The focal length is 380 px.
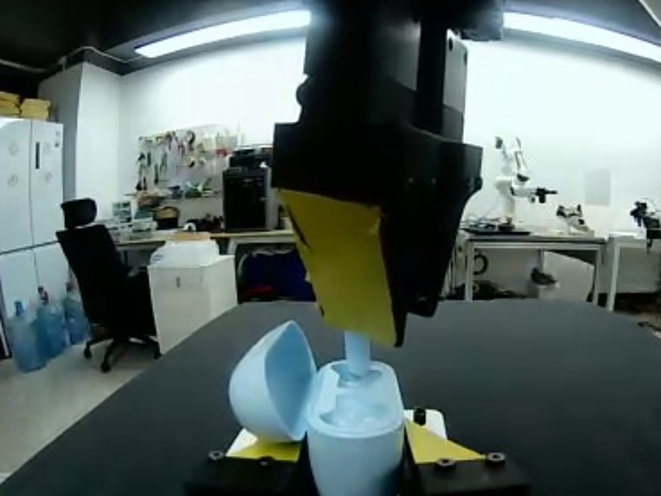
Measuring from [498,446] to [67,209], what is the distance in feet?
7.851

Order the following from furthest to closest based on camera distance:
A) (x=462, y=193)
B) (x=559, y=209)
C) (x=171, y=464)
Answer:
(x=559, y=209) > (x=171, y=464) > (x=462, y=193)

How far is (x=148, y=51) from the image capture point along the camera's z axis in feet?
9.284

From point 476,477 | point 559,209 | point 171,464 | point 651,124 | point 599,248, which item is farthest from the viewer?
point 651,124

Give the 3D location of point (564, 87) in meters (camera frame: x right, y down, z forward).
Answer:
(1.974, -1.450, 2.614)

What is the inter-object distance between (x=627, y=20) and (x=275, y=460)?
12.392 ft

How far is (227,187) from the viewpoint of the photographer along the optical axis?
271.7cm

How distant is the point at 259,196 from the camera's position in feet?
8.873

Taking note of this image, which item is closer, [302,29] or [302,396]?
[302,396]

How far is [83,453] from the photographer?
0.230 metres

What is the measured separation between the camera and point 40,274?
8.260 ft

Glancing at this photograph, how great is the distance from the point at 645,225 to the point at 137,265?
4436mm

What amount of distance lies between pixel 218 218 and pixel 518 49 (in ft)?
9.798

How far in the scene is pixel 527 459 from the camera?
0.712 ft

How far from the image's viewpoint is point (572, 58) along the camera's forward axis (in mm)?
2574

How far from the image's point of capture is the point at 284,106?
3122mm

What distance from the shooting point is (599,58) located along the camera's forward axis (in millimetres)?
2516

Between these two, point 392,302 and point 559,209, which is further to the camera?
point 559,209

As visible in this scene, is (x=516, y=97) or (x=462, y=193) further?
(x=516, y=97)

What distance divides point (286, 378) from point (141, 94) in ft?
13.635

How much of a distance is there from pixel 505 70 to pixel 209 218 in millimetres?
2835

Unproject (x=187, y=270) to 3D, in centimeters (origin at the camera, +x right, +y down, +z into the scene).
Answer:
(-83.1, 11.8, 209.4)

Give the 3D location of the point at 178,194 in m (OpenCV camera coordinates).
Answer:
(-1.407, -0.506, 3.303)
